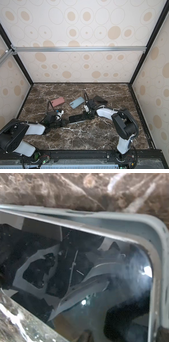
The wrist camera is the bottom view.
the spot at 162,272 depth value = 9 centimetres
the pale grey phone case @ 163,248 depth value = 8 centimetres
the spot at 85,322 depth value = 12 centimetres
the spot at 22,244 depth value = 14 centimetres
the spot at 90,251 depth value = 10 centimetres
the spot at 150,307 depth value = 8 centimetres
